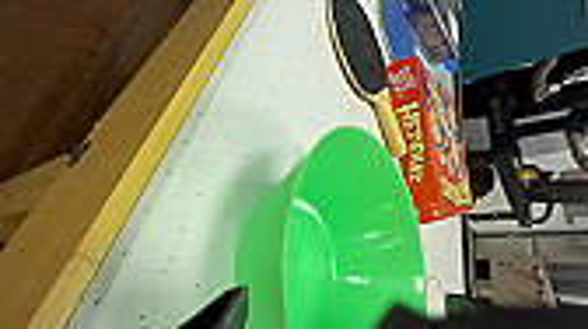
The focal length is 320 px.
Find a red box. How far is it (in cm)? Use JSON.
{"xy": [432, 166], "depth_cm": 45.5}
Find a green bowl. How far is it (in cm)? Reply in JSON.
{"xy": [330, 253], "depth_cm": 28.9}
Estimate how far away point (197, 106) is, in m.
0.212
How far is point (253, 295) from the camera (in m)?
0.162
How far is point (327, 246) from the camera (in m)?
0.288
